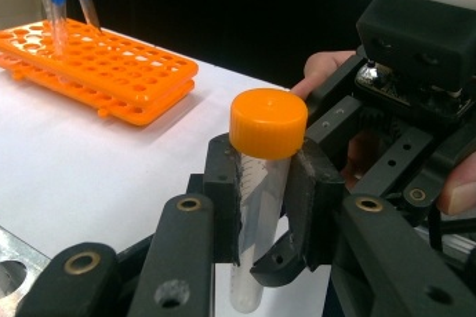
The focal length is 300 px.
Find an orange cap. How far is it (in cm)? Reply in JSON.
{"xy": [268, 109], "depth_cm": 8.2}
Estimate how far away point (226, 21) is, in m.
1.034
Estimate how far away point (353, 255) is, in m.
0.068
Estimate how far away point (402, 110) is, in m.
0.133
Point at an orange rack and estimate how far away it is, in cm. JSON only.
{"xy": [124, 76], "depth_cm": 34.1}
